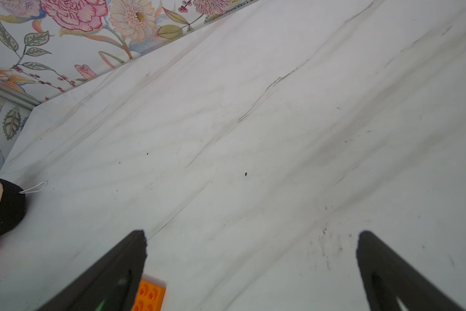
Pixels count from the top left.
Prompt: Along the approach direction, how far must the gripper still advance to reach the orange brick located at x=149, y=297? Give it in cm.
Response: 8.1 centimeters.

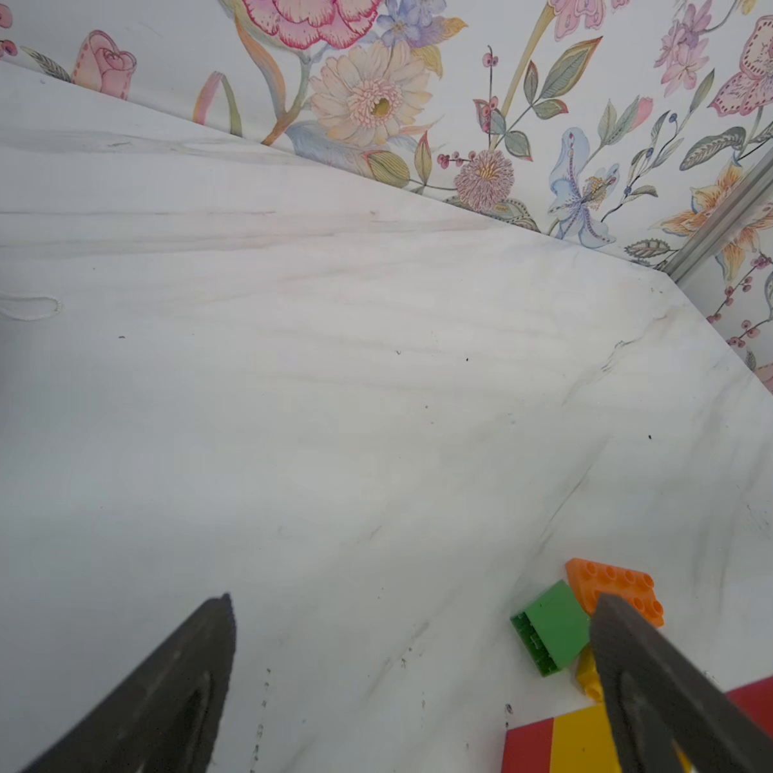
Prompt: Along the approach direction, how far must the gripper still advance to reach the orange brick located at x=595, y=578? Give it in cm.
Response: 13.1 centimeters.

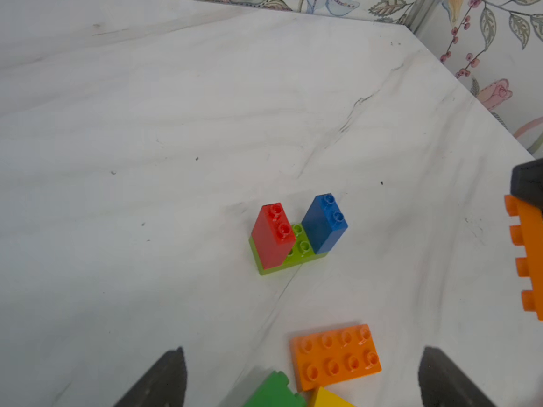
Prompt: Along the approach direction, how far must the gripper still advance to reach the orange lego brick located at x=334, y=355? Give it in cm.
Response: 8.7 centimeters.

